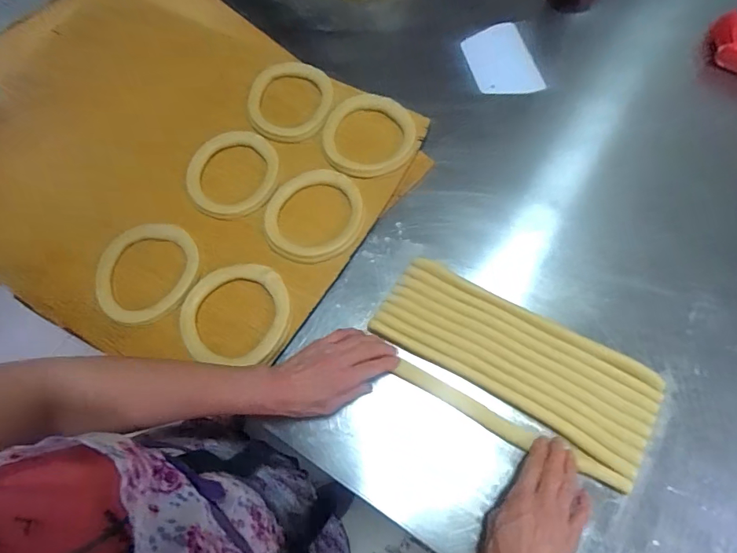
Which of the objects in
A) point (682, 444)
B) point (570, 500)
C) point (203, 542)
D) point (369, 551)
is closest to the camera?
point (203, 542)

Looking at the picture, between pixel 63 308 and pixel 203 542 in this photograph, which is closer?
pixel 203 542

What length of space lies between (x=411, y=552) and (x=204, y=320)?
965 mm

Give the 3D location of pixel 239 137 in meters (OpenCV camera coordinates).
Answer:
(-0.208, -0.224, 0.720)

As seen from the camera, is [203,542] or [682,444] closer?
[203,542]

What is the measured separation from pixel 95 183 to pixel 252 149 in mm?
262

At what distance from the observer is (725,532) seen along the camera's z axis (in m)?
0.49

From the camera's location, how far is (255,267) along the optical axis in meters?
0.62

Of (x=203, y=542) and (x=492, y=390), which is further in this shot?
(x=492, y=390)

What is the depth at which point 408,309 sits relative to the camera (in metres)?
0.58

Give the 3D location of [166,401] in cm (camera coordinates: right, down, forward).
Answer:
(-18.7, 11.5, 41.3)

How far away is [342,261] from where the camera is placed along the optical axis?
61.4 centimetres

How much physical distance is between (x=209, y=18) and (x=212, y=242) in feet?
1.54

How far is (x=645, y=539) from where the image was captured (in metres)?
0.49

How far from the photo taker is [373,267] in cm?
63.5

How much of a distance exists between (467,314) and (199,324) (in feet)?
1.16

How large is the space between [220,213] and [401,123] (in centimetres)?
31.2

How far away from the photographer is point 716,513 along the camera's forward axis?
1.636ft

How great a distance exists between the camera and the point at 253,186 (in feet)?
2.23

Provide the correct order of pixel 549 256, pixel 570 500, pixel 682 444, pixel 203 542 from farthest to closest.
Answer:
1. pixel 549 256
2. pixel 682 444
3. pixel 570 500
4. pixel 203 542

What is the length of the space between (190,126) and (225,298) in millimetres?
317

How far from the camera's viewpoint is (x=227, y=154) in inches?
28.06

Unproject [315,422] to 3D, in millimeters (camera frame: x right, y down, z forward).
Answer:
(-66, 182, 556)
